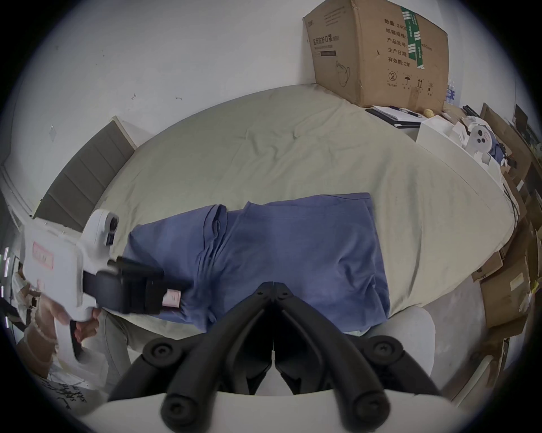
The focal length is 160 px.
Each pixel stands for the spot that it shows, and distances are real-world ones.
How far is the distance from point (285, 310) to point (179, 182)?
0.400 m

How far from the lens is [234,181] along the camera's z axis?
30.3 cm

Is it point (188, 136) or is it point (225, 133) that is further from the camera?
point (188, 136)

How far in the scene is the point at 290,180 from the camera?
0.890 feet

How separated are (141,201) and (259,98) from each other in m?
0.737

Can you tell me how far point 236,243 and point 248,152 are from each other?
0.789 feet

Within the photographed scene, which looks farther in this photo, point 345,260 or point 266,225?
point 266,225

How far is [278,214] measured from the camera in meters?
0.215

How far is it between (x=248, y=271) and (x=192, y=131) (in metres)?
0.696

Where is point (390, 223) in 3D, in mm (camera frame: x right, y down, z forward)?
(168, 10, 184)

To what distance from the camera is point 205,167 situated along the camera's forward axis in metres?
0.366

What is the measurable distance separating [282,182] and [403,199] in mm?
208

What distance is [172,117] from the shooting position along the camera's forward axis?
896 mm

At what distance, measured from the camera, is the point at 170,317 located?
0.536 feet

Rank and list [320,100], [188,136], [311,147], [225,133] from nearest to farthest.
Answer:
1. [311,147]
2. [225,133]
3. [320,100]
4. [188,136]

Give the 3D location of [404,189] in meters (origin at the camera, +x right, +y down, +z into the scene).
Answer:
(0.226, -0.046, 0.209)

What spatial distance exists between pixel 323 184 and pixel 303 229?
0.102 m

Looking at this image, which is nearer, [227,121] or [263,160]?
[263,160]

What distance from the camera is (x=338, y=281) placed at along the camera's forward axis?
146 mm

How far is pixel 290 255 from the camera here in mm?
178

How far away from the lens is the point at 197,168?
0.375 meters

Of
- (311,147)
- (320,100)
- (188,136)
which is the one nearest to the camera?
(311,147)

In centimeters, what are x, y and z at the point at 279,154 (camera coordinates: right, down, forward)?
(1.8, -13.2, 32.5)
